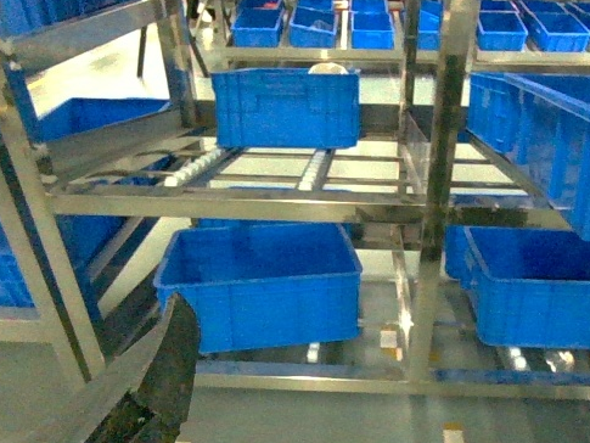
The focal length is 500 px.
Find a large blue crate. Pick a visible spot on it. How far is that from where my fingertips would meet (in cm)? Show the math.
Where the fingertips would meet: pixel (403, 325), depth ≈ 10.0 cm
Large blue crate: pixel (285, 303), depth ≈ 102.8 cm
Ahead = object depth - fingertip depth = 102.8 - 10.0 = 92.8 cm
Right of the fingertips ≈ -16.6 cm
Down from the fingertips ≈ 16.4 cm
Distance = √(ahead² + right² + down²) = √(92.8² + (-16.6)² + 16.4²) = 95.7 cm
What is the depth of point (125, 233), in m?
1.198
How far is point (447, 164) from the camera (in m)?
0.742
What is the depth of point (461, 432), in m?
1.209
